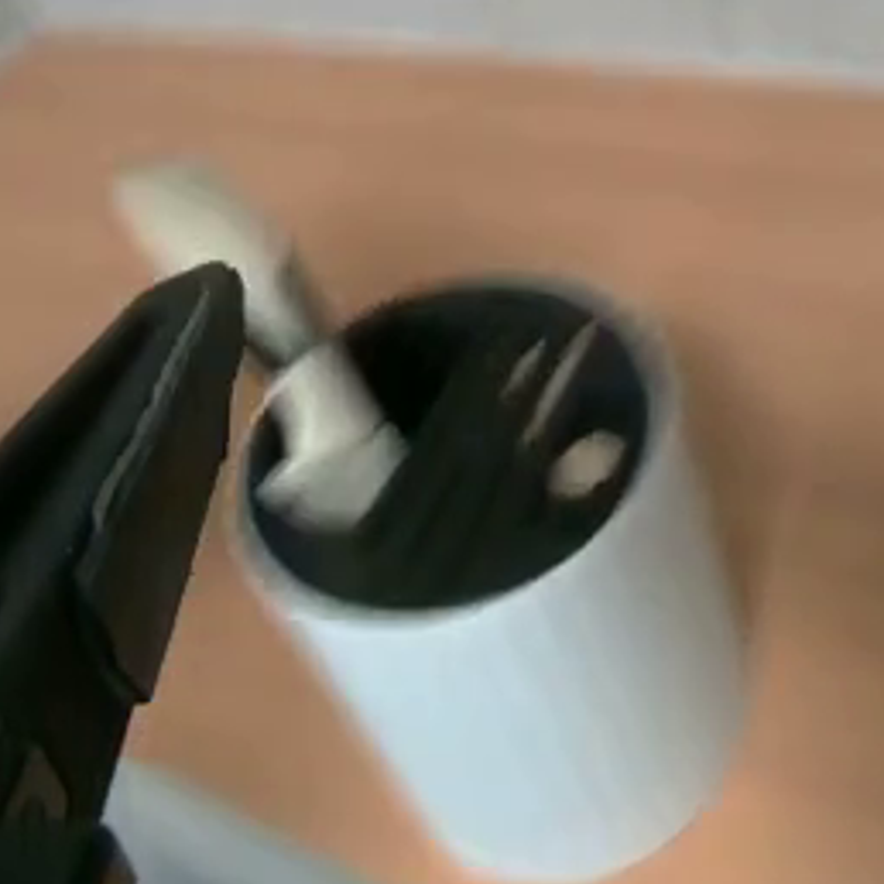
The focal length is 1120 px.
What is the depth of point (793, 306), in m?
0.69
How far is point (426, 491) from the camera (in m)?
0.37
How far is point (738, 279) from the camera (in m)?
0.72
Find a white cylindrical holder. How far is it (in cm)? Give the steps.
Pixel: (543, 697)
Edge pixels: (353, 714), (703, 506)
Span in the image = sqrt((703 - 353)**2 + (714 - 506)**2) = 407 px
Actual span ~ 13.6 cm
Distance from the camera = focal length * actual span / span in the image = 1120 * 13.6 / 407 = 37.4 cm
